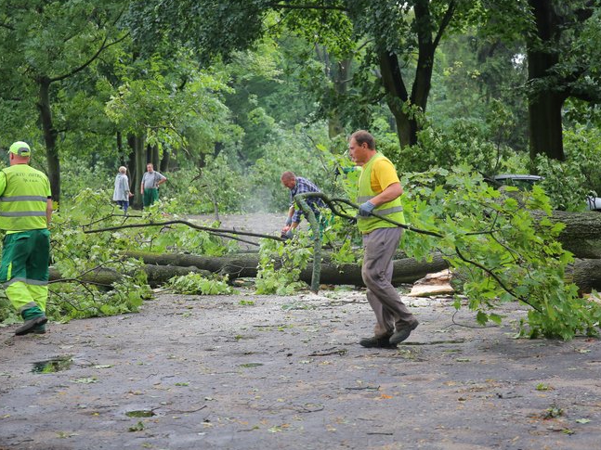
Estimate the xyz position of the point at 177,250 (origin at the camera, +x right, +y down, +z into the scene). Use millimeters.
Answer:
(-2166, 443, 16753)

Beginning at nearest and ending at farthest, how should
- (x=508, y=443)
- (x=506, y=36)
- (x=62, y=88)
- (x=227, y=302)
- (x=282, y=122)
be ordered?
(x=508, y=443) < (x=227, y=302) < (x=506, y=36) < (x=62, y=88) < (x=282, y=122)

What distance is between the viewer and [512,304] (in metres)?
12.3

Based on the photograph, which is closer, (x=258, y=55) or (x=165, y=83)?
(x=165, y=83)

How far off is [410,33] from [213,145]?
29.1 metres

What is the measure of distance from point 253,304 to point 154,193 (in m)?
17.9

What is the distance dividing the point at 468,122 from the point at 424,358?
12443mm

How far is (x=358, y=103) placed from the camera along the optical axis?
23.5 metres

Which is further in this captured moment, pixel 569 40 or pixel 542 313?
pixel 569 40

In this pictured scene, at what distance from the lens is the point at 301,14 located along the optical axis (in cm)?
2536

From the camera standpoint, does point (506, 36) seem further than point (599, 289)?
Yes

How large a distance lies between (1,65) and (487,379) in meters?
25.3

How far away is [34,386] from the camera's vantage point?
274 inches

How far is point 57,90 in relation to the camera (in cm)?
3349

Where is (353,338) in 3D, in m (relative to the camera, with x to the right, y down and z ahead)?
(0.53, 1.13, 9.37)

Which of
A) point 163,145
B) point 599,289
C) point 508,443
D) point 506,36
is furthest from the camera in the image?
point 163,145

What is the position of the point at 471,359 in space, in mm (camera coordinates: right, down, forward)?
(1424, 1123, 7833)

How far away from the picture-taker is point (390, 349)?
849cm

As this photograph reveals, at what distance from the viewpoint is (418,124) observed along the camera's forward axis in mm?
20949

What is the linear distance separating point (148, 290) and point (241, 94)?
5264 cm

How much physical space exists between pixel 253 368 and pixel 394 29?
42.6 ft

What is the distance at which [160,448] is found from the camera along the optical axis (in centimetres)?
495

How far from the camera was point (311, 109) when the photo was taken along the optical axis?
60242mm
